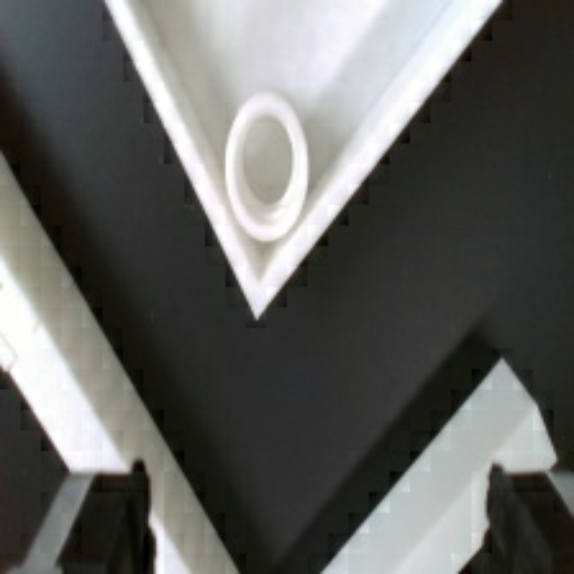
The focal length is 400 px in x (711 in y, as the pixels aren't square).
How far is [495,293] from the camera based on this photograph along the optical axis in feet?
0.652

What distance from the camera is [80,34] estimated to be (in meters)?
0.171

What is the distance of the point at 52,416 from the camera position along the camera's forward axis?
6.81 inches

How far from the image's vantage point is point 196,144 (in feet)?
0.518

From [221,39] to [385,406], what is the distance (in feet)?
0.414

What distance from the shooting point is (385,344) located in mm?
200

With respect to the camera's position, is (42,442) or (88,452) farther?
(42,442)

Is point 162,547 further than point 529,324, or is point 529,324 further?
point 529,324

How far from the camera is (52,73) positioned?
0.570ft

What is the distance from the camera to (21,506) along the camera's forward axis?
0.209 m

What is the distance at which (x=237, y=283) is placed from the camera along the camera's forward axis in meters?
0.193

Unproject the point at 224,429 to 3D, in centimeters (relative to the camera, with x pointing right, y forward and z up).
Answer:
(-3.4, 20.5, -4.2)

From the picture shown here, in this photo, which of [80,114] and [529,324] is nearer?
[80,114]

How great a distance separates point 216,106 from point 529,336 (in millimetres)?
165

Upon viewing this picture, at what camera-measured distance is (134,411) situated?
0.625 ft

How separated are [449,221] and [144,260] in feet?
0.471

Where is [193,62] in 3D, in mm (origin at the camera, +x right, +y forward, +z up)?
(-42, 174, 53)

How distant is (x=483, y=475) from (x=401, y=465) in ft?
0.135

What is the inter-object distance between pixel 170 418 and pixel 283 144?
0.312ft

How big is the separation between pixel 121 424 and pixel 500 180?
0.606 feet

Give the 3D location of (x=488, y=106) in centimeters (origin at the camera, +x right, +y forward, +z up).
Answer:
(9.0, 18.5, 4.5)
